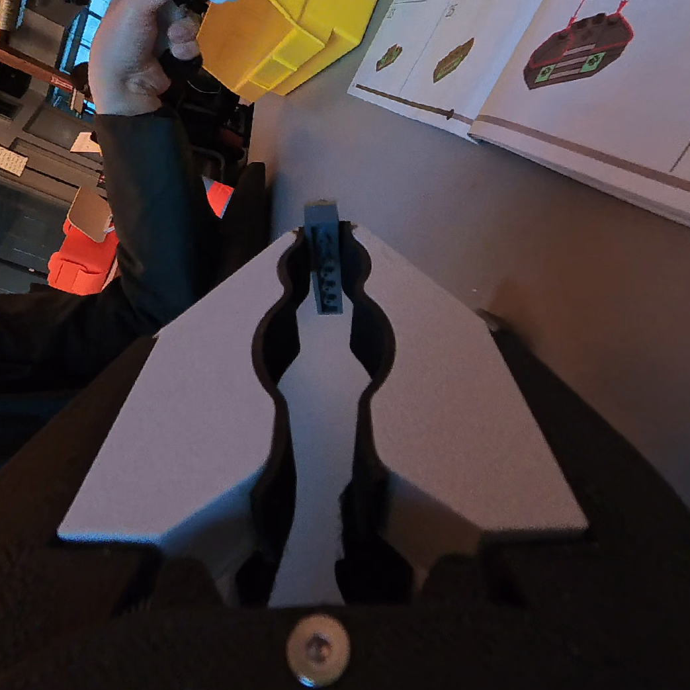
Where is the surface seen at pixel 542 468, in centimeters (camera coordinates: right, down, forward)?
(2.6, 1.6, 7.6)

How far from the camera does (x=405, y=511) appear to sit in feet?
0.237

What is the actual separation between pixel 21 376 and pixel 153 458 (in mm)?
413

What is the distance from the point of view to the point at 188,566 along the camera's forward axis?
63mm

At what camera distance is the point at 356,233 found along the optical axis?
125 mm

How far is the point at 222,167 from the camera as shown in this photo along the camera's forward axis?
295.3 centimetres

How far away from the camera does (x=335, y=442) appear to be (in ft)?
0.766

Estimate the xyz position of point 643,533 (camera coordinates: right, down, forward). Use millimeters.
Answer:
(36, 22, 69)

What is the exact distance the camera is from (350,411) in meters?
0.231

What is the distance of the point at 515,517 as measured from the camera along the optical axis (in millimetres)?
70

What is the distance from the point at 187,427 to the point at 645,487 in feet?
0.206

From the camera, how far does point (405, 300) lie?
0.343 ft

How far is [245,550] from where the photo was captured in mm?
77

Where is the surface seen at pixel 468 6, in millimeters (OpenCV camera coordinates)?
(59, -166, 242)

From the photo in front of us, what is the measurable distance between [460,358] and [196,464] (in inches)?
1.80
